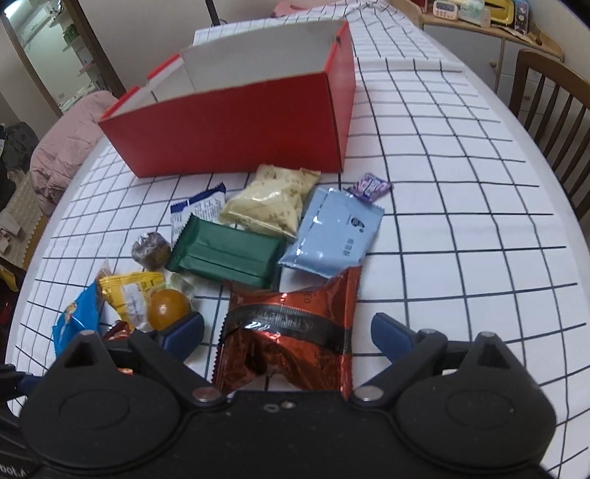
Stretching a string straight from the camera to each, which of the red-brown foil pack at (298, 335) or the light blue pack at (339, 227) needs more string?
the light blue pack
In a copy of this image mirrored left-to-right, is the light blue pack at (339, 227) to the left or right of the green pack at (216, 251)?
left
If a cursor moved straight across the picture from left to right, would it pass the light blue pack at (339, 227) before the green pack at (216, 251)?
no
